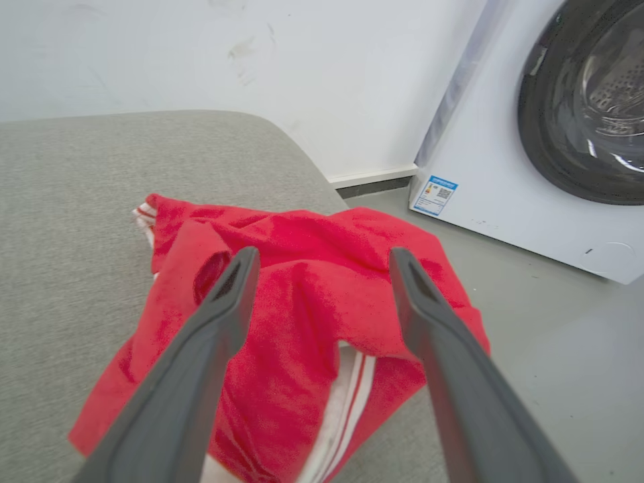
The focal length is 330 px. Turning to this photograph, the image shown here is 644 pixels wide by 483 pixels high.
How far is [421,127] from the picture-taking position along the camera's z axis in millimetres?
785

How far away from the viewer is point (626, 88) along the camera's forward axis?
60.3 centimetres

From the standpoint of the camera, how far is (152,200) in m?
0.208

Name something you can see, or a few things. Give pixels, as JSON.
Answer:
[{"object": "garment", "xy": [308, 309]}]

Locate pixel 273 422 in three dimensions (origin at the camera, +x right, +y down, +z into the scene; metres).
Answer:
(-0.021, 0.079, 0.142)

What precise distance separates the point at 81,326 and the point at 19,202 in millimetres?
121

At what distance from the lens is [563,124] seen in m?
0.645

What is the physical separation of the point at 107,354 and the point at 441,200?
821mm

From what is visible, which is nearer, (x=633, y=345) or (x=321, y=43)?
(x=321, y=43)

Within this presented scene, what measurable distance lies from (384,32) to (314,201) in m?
0.446

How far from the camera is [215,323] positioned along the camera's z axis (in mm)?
77

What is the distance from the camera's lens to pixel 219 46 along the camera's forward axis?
0.483 metres

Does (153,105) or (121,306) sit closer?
(121,306)

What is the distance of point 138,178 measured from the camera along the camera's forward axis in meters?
0.269

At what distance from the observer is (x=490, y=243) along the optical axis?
102.7 centimetres

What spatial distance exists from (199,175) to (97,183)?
7.9 centimetres

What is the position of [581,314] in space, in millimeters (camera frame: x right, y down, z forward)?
(704, 199, 868)
